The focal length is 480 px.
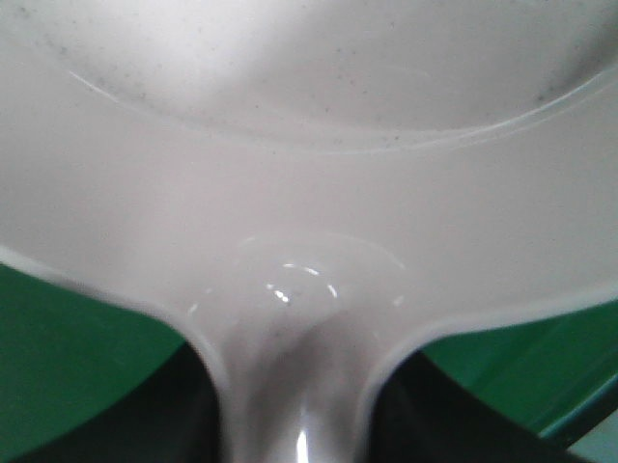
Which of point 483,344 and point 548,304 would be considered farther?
point 483,344

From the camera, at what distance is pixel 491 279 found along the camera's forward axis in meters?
0.101

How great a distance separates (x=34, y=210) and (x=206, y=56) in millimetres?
68

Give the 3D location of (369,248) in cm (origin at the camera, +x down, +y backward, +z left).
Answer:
(0.9, -10.7, -1.7)

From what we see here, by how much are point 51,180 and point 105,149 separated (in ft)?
0.049

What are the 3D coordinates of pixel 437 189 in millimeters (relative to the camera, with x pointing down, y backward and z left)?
(-5, -114, -34)

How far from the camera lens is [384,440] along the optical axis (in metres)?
0.075

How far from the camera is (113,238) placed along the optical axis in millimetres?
102

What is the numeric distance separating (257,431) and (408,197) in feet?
0.202

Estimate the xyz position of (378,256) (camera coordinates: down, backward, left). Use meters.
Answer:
(0.010, -0.106, -0.018)

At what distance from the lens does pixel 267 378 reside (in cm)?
9.0

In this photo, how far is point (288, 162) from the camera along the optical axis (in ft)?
0.421

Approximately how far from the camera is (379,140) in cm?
14.5

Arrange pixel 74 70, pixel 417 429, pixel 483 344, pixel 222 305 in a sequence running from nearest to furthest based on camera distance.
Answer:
pixel 417 429, pixel 222 305, pixel 74 70, pixel 483 344

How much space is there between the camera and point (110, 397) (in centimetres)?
22.7

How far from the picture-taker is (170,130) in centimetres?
14.7

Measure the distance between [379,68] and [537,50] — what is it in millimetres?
42

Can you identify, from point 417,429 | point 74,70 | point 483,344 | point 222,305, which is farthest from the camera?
point 483,344

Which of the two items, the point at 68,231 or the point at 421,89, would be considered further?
the point at 421,89

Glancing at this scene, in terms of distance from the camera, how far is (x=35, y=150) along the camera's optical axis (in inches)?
4.06

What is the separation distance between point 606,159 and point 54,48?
144 mm

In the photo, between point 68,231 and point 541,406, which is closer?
point 68,231

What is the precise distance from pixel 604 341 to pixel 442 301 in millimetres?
121
